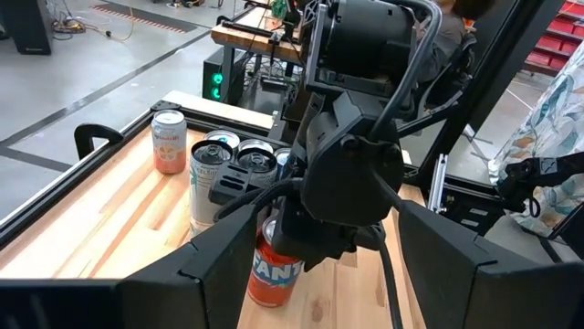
Q1. For the gripper to line up with the can seen at x=276, y=269, what vertical move in the gripper frame is needed? Say it as you would aloud.
A1. down by seven inches

Q2. how far forward must the claw go to be level with the can seen at x=276, y=269
Say it as you would aloud.
A2. seven inches

